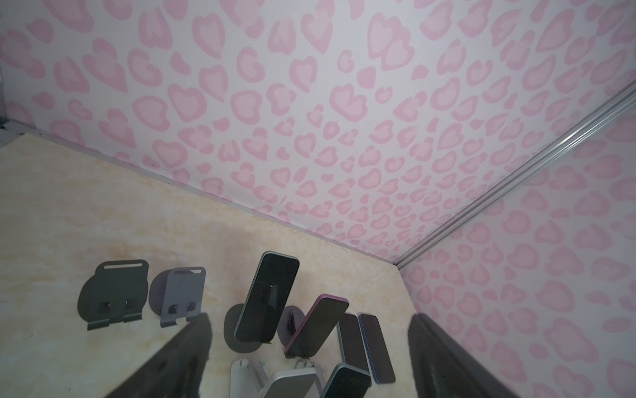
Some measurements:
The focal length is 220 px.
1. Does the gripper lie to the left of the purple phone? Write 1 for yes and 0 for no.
1
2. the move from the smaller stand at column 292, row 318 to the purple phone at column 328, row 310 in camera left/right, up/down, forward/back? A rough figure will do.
7 cm right, 5 cm up and 8 cm back
